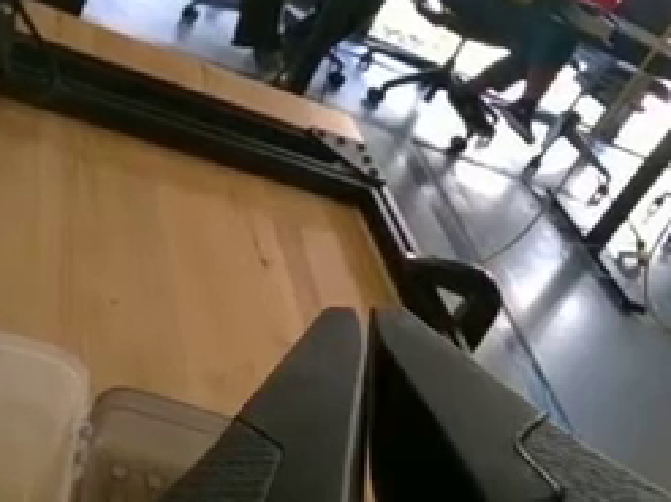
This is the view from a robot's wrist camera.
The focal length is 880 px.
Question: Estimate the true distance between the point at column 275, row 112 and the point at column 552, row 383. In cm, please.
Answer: Approximately 189.2 centimeters.

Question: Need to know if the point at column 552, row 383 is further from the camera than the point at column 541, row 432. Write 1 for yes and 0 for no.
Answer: 1

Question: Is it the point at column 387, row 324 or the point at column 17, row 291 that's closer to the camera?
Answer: The point at column 387, row 324.

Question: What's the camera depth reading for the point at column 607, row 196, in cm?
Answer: Approximately 374.8 centimeters.

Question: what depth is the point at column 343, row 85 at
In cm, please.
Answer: Approximately 350.2 centimeters.

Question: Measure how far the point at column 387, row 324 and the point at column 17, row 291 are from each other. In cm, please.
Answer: Approximately 39.6 centimeters.

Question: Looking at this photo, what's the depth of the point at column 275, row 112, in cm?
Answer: Approximately 79.2 centimeters.

